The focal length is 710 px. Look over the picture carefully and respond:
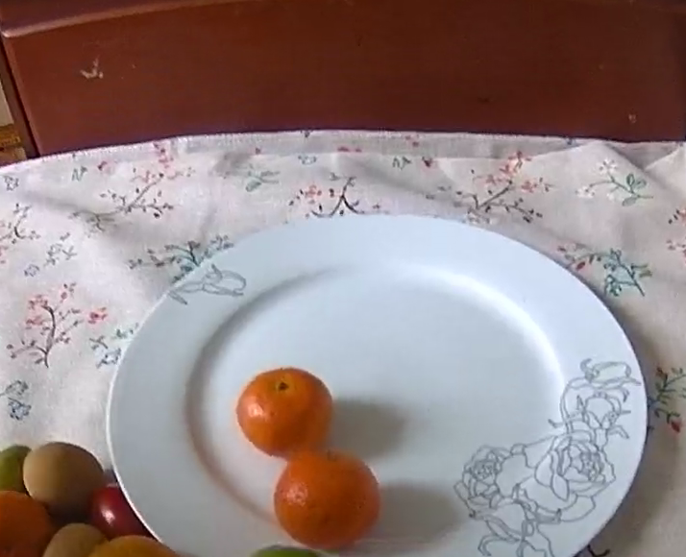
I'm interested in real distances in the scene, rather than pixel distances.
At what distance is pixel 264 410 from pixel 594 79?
0.268 metres

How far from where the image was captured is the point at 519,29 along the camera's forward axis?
0.364m

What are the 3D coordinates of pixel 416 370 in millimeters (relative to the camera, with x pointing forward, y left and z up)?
(280, -29, -36)

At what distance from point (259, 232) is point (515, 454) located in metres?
0.187

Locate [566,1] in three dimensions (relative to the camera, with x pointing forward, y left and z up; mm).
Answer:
(349, -119, 151)

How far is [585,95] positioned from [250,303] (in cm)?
22.5

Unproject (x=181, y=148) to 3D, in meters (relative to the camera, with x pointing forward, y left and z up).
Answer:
(0.432, 0.098, 0.083)

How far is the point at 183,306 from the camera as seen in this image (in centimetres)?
30.6

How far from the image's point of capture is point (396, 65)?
0.389 m

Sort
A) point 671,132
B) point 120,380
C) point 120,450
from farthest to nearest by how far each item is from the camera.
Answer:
point 671,132 > point 120,380 > point 120,450

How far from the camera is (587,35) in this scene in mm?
359

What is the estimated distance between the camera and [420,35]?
1.230 ft

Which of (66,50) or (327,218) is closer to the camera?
(327,218)

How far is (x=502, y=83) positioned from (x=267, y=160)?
0.468ft

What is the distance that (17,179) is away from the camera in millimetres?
443

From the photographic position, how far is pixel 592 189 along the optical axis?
0.375 meters

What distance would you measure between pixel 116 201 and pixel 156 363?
166 millimetres

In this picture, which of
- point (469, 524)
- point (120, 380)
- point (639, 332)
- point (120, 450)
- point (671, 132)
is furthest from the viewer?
point (671, 132)

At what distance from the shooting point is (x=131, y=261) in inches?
13.82

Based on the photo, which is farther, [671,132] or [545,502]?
[671,132]

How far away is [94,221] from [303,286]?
0.471ft

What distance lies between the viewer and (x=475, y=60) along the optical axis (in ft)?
1.246

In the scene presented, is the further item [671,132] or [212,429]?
[671,132]
